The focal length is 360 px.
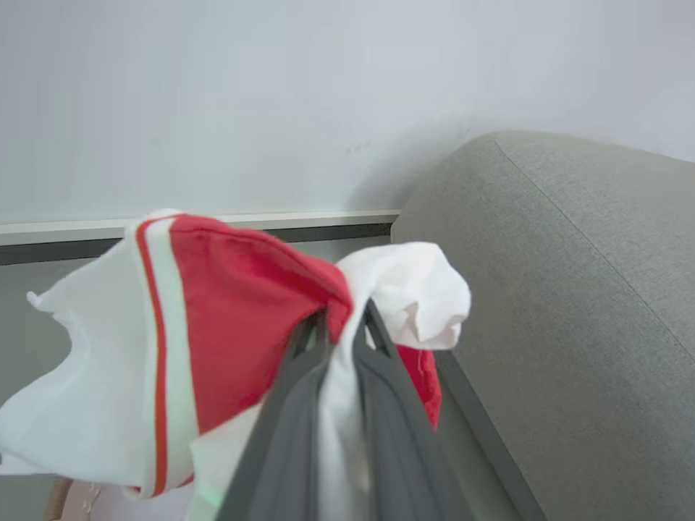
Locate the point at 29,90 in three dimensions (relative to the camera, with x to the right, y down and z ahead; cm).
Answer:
(-31.4, -16.9, 32.9)

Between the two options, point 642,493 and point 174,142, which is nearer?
point 642,493

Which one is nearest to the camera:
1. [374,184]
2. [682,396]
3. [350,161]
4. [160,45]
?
[682,396]

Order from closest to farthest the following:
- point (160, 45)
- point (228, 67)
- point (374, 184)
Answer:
point (160, 45), point (228, 67), point (374, 184)

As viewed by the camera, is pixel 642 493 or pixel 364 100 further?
pixel 364 100

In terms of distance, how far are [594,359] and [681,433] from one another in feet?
0.29

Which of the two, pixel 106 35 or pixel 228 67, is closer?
pixel 106 35

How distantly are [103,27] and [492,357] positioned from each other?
549 millimetres

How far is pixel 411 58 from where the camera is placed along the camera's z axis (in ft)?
1.59

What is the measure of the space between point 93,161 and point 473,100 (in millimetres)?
563

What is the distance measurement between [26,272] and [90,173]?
7.16 inches

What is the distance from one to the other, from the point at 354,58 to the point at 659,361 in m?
0.47

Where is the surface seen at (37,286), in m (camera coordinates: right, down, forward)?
(-0.420, 0.034, 0.450)

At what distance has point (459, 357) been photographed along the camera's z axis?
492mm

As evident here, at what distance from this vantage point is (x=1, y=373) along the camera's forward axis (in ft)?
1.22

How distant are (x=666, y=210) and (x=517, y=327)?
0.23 metres

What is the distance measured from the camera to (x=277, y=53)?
16.08 inches

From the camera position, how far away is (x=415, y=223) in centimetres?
55.0

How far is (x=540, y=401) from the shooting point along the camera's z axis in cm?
39.7

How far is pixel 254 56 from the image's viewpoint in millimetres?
401

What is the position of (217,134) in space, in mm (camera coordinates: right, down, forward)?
(-167, -163, 453)

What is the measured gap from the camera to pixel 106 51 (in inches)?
13.18

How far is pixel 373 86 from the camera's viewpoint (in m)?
0.50
